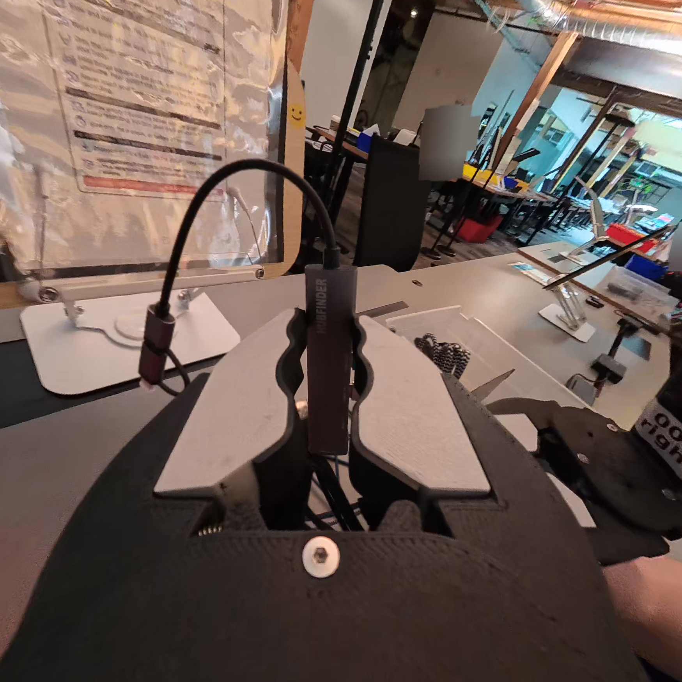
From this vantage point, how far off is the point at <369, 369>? Around 0.10 meters
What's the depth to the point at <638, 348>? Around 1.20 meters
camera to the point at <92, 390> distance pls Around 0.33 meters
